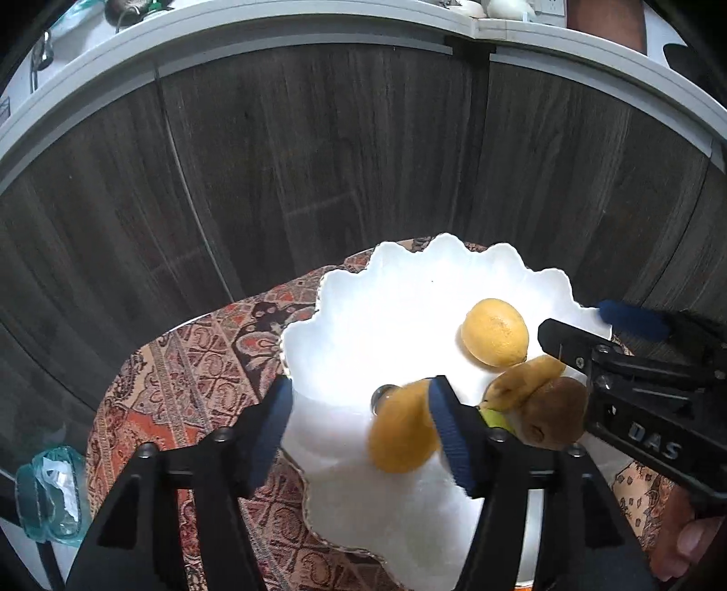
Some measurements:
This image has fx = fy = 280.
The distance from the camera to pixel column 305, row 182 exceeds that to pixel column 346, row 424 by 5.7 inches.
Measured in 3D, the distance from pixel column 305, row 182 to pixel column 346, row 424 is 11.6 inches.
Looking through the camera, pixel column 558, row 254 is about 13.5 inches away.
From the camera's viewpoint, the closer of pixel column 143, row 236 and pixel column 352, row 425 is pixel column 352, row 425.
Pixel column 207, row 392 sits 8.8 inches from the camera.
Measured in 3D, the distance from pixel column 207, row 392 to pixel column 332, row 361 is 5.0 inches.
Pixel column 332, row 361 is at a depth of 8.2 inches.
